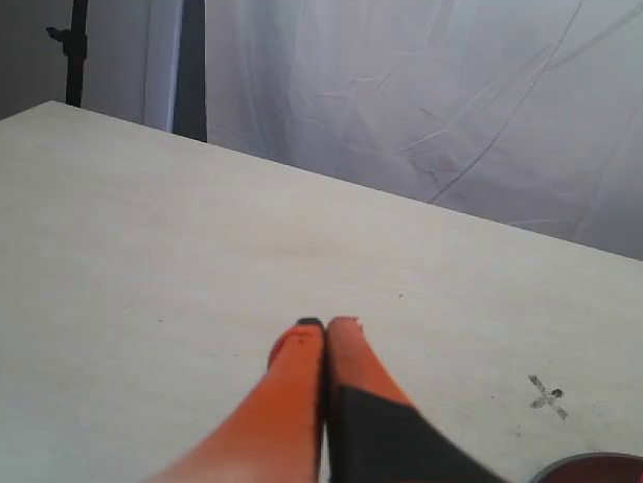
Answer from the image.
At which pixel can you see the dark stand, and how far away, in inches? x=74, y=43, 34.2 in
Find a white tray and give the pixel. I can't see the white tray here.
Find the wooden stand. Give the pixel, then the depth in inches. This photo doesn't show any wooden stand.
